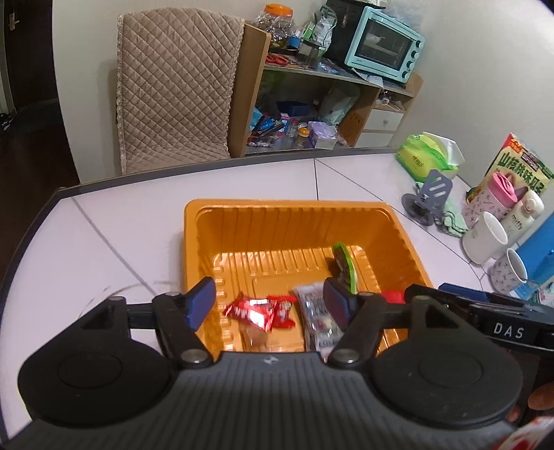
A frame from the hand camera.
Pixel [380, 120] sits 45 in from the camera.
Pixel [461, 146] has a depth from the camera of 38 in.
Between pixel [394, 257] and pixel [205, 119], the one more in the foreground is pixel [394, 257].
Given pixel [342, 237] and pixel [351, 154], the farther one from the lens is pixel [351, 154].
